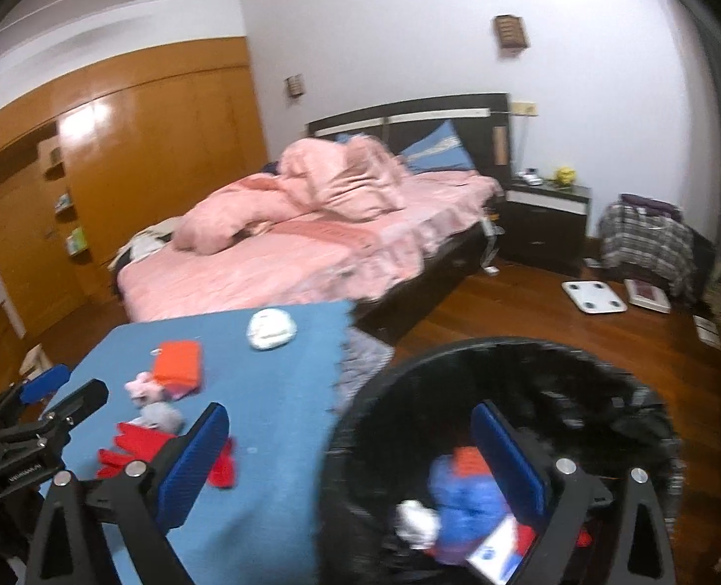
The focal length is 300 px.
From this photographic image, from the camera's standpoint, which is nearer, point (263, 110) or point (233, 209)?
point (233, 209)

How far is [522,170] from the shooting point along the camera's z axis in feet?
5.463

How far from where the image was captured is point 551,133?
4.625 ft

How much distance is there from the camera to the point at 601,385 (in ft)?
0.818

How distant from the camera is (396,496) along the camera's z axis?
0.924 ft

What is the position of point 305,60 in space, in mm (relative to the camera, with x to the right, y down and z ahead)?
(-510, -2328, 2330)

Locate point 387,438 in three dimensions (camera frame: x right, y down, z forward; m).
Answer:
(0.028, 0.146, 0.279)

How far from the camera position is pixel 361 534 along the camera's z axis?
0.148 metres

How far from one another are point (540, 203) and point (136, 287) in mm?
1914

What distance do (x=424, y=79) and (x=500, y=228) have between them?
1252 mm

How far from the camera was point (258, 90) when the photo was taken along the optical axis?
294.5 centimetres

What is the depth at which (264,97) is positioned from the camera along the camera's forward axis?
2948mm

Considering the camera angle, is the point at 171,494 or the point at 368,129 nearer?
the point at 171,494

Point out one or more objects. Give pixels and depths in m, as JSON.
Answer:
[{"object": "blue bag", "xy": [467, 503], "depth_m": 0.242}, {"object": "black-lined bin", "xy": [522, 355], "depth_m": 0.322}]

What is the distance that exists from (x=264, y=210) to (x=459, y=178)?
1.108 metres

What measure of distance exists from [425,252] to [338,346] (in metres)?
0.867

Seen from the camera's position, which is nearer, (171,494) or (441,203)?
(171,494)

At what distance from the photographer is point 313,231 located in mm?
1061
